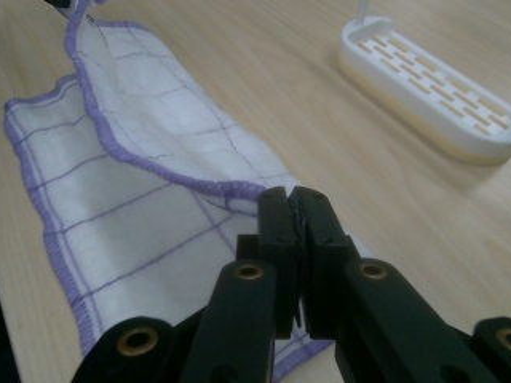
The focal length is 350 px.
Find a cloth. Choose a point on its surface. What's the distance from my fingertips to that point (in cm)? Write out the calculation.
Where the fingertips would meet: pixel (283, 211), depth ≈ 11.2 cm
Cloth: pixel (138, 232), depth ≈ 21.0 cm
Forward = object depth − fingertip depth = 21.0 − 11.2 = 9.8 cm
Right of the fingertips ≈ -8.0 cm
Down from the fingertips ≈ 1.8 cm
Distance = √(forward² + right² + down²) = √(9.8² + (-8.0)² + 1.8²) = 12.8 cm
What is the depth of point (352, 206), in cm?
22.4
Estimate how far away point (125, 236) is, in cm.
20.8
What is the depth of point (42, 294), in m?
0.19
